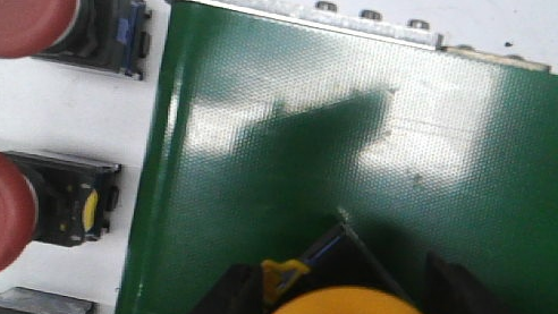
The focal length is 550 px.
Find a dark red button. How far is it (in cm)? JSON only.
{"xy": [6, 202], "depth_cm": 15.2}
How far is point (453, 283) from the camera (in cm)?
11.4
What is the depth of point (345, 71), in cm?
15.9
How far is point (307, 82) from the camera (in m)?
0.159
